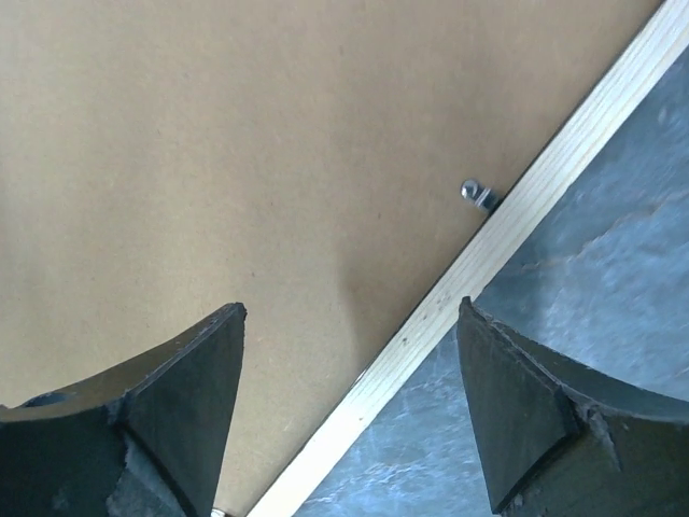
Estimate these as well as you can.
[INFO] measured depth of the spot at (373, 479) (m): 0.210
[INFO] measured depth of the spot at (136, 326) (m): 0.231
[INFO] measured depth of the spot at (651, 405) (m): 0.068
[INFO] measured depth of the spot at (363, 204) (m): 0.200
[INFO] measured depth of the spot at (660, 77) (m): 0.169
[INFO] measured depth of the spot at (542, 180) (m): 0.180
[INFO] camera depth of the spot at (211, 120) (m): 0.213
